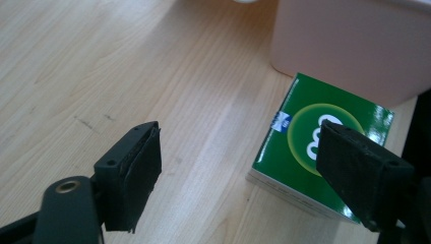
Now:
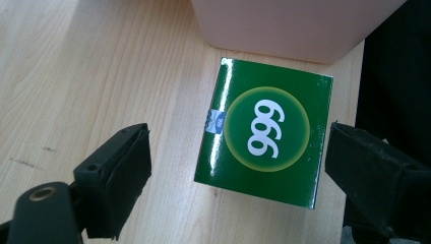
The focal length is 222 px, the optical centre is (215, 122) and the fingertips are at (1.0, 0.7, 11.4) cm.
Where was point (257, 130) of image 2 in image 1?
[317, 138]
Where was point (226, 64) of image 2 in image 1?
[300, 78]
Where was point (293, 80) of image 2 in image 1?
[357, 106]
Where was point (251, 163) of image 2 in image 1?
[307, 165]
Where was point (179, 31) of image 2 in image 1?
[248, 50]
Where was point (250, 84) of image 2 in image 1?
[318, 100]
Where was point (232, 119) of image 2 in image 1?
[296, 124]
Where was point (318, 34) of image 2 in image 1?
[380, 77]
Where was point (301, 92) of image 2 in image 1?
[363, 116]
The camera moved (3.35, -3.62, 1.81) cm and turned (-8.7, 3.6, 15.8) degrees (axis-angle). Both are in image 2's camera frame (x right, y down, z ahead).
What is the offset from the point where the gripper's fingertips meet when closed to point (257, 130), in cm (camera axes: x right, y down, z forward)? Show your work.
Same point in image 1: (317, 138)
Lens distortion: small
With the camera's turn undone = (317, 138) rotated by (8.7, -3.6, -15.8) degrees = (298, 79)
Shift in y = 79 - 130 = -51 px
Pixels from centre = 79 - 122 = -43 px
Depth = (focal length * move down - pixels from centre * move ahead) / shift = (222 * (-3.62) - (-43) * 1.81) / (-51) = (-803.64 - (-77.83)) / (-51) = -725.81 / (-51) = 14.2 cm
Right of the camera = (x - centre x) * depth / focal length = (257 - 215) * 14.2 / 222 = 2.7 cm
Down from the camera = (y - centre y) * depth / focal length = (130 - 122) * 14.2 / 222 = 0.5 cm
Offset = (right, down, depth) - fingertips = (2.7, 0.5, 14.2) - (1.0, 0.7, 11.4) = (1.7, -0.2, 2.8) cm
Between the fingers? no
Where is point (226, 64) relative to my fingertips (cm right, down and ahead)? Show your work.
Same point in image 1: (300, 78)
Lens distortion: small
With the camera's turn undone = (300, 78) rotated by (8.7, -3.6, -15.8) degrees = (268, 23)
Shift in x = 268 - 226 = 42 px
Pixels from centre = 268 - 215 = 53 px
Depth = (focal length * move right - pixels from centre * move ahead) / shift = (222 * 3.35 - 53 * 1.81) / 42 = (743.7 - 95.93) / 42 = 647.77 / 42 = 15.4 cm
Right of the camera = (x - centre x) * depth / focal length = (226 - 215) * 15.4 / 222 = 0.8 cm
Down from the camera = (y - centre y) * depth / focal length = (64 - 122) * 15.4 / 222 = -4.0 cm
Offset = (right, down, depth) - fingertips = (0.8, -4.0, 15.4) - (1.0, 0.7, 11.4) = (-0.2, -4.7, 4.0) cm
Between the fingers? no
